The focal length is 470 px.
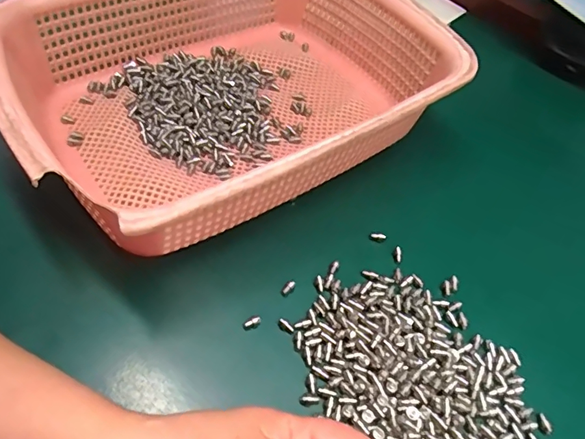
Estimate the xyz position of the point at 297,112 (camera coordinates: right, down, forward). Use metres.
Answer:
(0.003, -0.086, 0.374)

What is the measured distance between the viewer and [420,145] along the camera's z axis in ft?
1.170

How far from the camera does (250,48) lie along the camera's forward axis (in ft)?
1.348

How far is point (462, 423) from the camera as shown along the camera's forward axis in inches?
9.98

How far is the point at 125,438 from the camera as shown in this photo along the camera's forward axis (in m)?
0.177

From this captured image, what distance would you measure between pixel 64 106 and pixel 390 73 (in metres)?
0.256

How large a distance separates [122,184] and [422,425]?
8.80 inches

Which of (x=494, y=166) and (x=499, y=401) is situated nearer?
(x=499, y=401)

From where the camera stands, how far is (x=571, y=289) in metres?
0.337

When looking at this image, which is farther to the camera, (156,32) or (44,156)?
(156,32)

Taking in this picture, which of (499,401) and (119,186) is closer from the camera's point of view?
(499,401)

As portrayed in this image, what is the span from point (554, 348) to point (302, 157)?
0.215 m

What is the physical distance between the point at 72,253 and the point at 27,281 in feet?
0.111

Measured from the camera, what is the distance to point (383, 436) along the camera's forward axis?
9.54 inches

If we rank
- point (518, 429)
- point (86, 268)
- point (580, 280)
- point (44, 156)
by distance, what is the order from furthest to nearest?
1. point (580, 280)
2. point (86, 268)
3. point (518, 429)
4. point (44, 156)

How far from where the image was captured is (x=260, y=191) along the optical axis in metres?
0.269

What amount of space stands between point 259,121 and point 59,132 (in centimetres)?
14.5

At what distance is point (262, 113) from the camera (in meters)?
0.364

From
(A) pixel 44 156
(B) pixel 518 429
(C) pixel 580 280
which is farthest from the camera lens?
(C) pixel 580 280

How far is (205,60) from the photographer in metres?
0.384

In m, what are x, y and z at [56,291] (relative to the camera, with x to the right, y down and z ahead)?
(-0.153, 0.046, 0.295)

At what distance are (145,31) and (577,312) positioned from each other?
1.224 ft

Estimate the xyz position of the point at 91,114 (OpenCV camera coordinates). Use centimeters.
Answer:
(-14.7, -7.7, 33.1)
